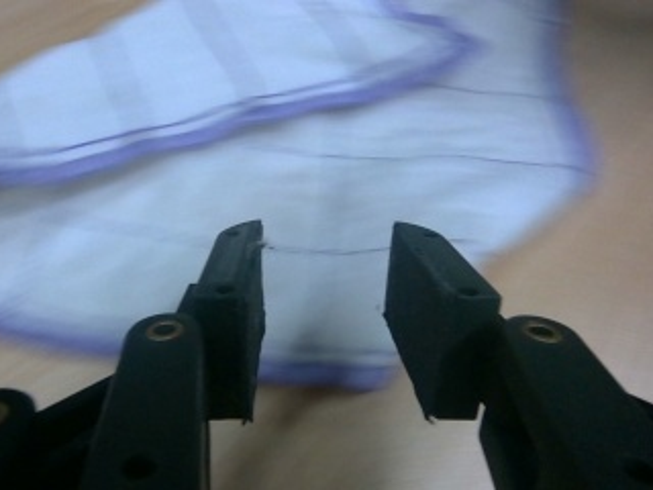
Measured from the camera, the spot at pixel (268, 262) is 15.1 centimetres away.
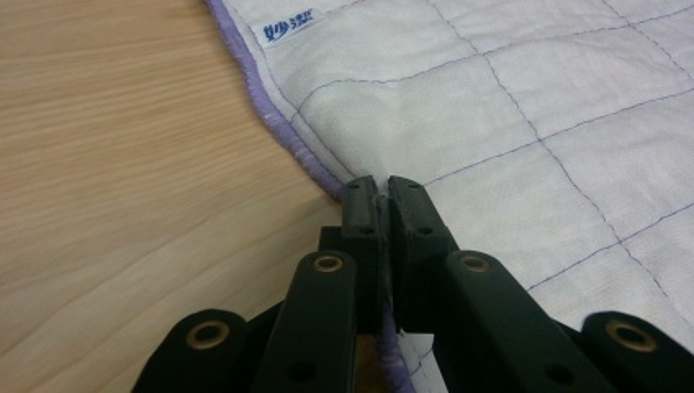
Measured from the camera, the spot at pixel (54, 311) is 9.1 centimetres away.
